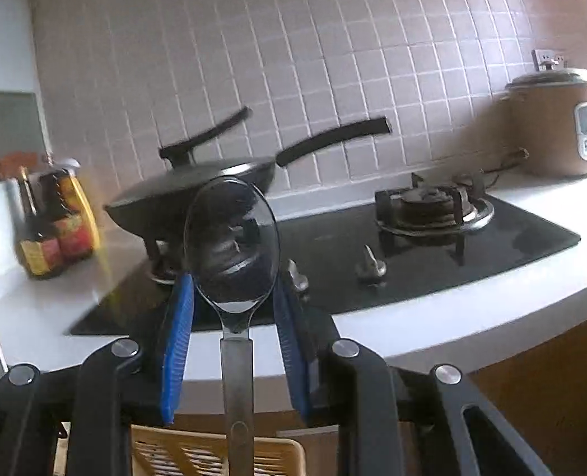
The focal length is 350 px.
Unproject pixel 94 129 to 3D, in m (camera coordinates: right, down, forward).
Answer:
(-0.534, -0.290, 0.787)

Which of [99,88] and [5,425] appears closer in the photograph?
[5,425]

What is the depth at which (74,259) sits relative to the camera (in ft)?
2.381

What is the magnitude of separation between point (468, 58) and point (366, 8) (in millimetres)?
301

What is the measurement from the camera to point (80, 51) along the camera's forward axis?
28.16 inches

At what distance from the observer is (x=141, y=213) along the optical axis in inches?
18.11

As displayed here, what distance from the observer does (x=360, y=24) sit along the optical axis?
0.717 m

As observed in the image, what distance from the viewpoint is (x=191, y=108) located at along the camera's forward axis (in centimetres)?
77.9

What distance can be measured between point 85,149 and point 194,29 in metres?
0.448

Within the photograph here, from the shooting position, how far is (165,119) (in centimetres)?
78.6

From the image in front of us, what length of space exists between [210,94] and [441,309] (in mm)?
704

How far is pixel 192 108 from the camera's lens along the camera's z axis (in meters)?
0.779

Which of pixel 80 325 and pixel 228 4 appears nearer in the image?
pixel 80 325

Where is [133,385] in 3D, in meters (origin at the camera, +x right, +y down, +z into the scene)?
(-0.036, 0.036, 0.070)

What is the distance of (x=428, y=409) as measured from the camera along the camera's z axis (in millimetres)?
75

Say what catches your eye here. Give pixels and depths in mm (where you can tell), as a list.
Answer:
- metal spoon [231,240]: 125 mm
- rice cooker [557,121]
- black gas hob [518,238]: 422 mm
- lidded wok [192,188]
- white counter [404,340]: 302 mm

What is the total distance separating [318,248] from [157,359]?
1.630 feet
